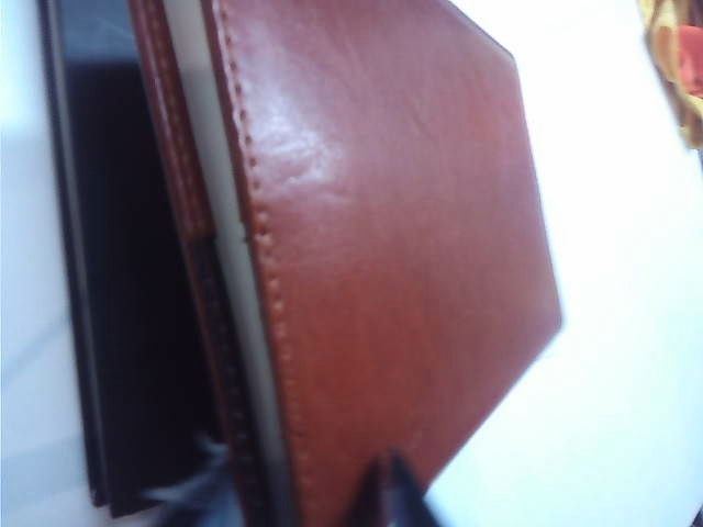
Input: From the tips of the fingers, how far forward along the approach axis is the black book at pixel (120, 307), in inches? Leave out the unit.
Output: 2.3
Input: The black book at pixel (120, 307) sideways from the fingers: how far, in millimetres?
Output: left 62
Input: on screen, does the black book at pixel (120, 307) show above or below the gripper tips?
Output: above
